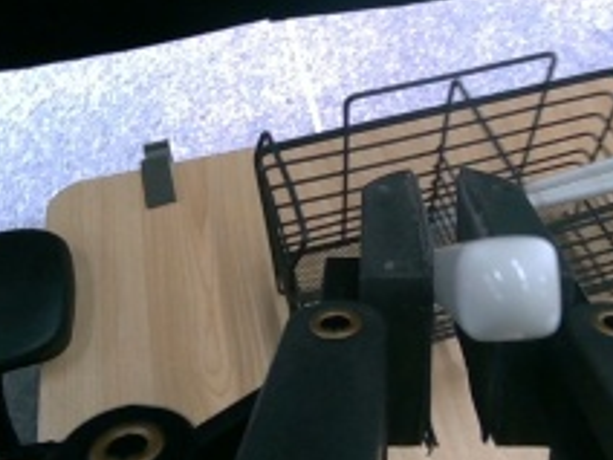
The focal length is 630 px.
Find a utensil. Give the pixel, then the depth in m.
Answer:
[501, 282], 0.071 m

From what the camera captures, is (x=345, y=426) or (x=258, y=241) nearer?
(x=345, y=426)

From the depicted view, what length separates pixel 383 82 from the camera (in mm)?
1418

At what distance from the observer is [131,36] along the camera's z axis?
4.095 feet

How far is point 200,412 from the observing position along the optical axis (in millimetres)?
365

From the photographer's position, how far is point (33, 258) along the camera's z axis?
408 mm

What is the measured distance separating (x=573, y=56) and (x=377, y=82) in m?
0.490

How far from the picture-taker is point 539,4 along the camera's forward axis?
5.087 feet

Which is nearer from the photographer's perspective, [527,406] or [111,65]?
[527,406]

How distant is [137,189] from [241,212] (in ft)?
0.258

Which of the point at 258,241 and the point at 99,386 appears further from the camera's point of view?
the point at 258,241

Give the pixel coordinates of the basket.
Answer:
(449, 146)

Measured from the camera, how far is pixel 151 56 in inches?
59.73

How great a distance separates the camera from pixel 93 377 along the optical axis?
38.2 cm

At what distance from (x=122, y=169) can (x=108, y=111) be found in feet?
0.586

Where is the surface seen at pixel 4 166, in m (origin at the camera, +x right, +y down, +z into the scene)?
(-0.608, -0.132, 1.346)

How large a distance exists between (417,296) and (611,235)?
0.334 metres

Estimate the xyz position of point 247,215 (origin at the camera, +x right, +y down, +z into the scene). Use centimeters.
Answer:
(-3.9, -1.1, 44.1)

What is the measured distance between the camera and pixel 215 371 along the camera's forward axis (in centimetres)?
37.8
